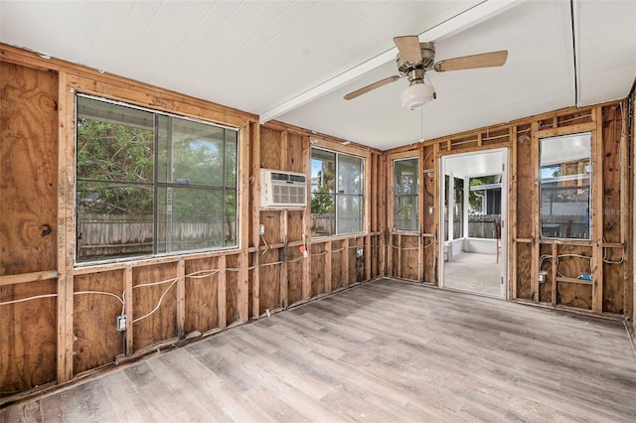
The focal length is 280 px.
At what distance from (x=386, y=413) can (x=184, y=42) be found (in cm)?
304

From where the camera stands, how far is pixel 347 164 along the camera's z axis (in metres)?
5.28

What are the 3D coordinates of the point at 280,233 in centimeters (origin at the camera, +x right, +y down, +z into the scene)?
(-55, 33, 409)

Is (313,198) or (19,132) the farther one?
(313,198)

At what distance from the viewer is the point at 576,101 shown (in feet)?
11.3

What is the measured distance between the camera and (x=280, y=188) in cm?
379

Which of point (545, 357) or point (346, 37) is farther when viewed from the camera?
point (545, 357)

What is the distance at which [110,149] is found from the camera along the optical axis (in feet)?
8.66

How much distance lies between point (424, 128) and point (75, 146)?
4.34 metres

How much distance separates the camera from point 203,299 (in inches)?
128

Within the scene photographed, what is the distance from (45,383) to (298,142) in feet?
12.4

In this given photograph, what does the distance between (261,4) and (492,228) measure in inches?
397

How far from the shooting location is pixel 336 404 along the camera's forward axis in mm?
2023

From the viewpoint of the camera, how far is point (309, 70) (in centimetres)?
252

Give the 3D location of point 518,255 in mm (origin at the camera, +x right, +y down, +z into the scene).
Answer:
(3052, 674, 4227)

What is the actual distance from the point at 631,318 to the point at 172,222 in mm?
5338

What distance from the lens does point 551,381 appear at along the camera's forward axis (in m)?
2.25

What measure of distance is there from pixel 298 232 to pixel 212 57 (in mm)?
2667

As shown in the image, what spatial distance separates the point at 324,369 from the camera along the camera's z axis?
8.10ft

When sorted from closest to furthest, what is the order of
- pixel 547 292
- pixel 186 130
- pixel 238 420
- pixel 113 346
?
pixel 238 420 → pixel 113 346 → pixel 186 130 → pixel 547 292

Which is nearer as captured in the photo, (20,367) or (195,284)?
(20,367)

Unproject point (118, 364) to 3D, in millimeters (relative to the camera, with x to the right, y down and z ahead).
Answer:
(-1832, 1411, 2549)

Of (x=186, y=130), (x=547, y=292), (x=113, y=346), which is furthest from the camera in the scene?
(x=547, y=292)
